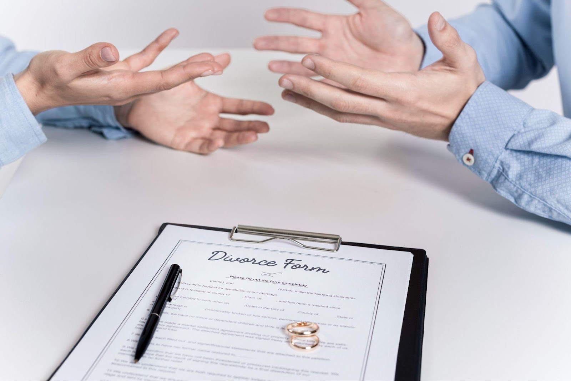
Q: Depth to the buttoned cuff at (486, 127), please. (in cm)
A: 76.1 cm
Q: Which is farther out, the black pen or point (470, 214)?
A: Point (470, 214)
Q: Which has the larger distance to the camera, the metal clipboard clip at (287, 236) or the gold wedding ring at (302, 329)?
A: The metal clipboard clip
Q: Find the depth of point (420, 231). (in cm)
A: 71.4 cm
Q: What is the depth value of point (232, 208), in cm?
A: 75.5 cm
